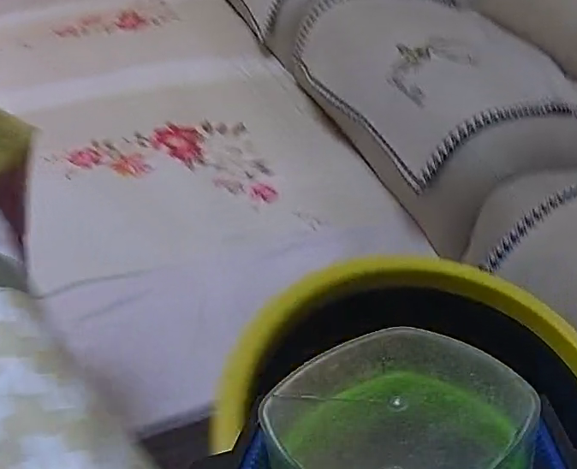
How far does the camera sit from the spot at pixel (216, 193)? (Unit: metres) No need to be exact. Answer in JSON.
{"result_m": 1.06}
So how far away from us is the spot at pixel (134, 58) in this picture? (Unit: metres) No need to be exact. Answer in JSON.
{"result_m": 1.43}
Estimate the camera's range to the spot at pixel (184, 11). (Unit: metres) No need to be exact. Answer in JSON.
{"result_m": 1.70}
